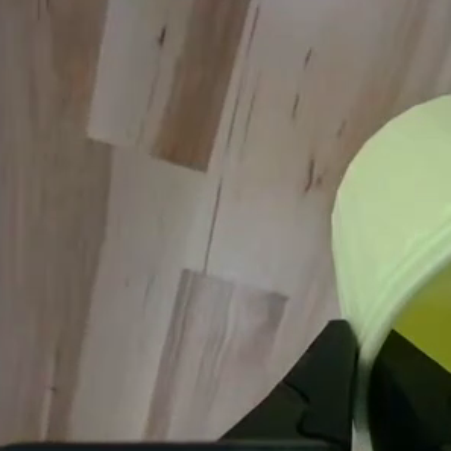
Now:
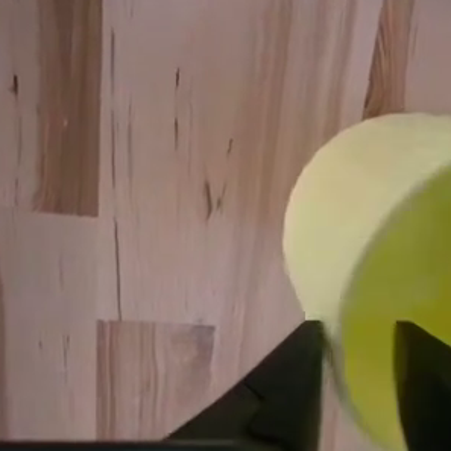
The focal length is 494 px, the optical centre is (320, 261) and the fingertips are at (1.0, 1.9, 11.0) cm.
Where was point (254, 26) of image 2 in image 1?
[390, 17]
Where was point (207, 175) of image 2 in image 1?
[313, 152]
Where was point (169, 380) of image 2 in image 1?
[234, 339]
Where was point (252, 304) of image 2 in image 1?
[327, 283]
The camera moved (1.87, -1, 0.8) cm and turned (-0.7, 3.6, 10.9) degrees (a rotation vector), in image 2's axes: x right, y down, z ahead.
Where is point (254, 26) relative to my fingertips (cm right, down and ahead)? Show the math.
Match in image 1: (390, 17)
Lens distortion: small
With the camera's turn undone = (390, 17) rotated by (0.7, -3.6, -10.9) degrees = (311, 5)
Disparity in x = 311 - 254 = 57 px
Pixels from centre = 311 - 320 = -9 px
Depth = (focal length · move right - pixels from centre · move ahead) / disparity = (494 · 1.87 - (-9) · 0.8) / 57 = (923.78 - (-7.2)) / 57 = 930.98 / 57 = 16.3 cm
Right of the camera = (x - centre x) · depth / focal length = (254 - 320) · 16.3 / 494 = -2.2 cm
Down from the camera = (y - centre y) · depth / focal length = (26 - 261) · 16.3 / 494 = -7.8 cm
Offset = (right, down, depth) - fingertips = (-2.2, -7.8, 16.3) - (1.0, 1.9, 11.0) = (-3.2, -9.7, 5.3) cm
Between the fingers? no
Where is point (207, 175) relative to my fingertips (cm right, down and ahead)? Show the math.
Match in image 1: (313, 152)
Lens distortion: small
With the camera's turn undone = (313, 152) rotated by (0.7, -3.6, -10.9) degrees = (261, 151)
Disparity in x = 261 - 207 = 54 px
Pixels from centre = 261 - 320 = -59 px
Depth = (focal length · move right - pixels from centre · move ahead) / disparity = (494 · 1.87 - (-59) · 0.8) / 54 = (923.78 - (-47.2)) / 54 = 970.98 / 54 = 18.0 cm
Right of the camera = (x - centre x) · depth / focal length = (207 - 320) · 18.0 / 494 = -4.1 cm
Down from the camera = (y - centre y) · depth / focal length = (175 - 261) · 18.0 / 494 = -3.1 cm
Offset = (right, down, depth) - fingertips = (-4.1, -3.1, 18.0) - (1.0, 1.9, 11.0) = (-5.1, -5.0, 7.0) cm
Between the fingers? no
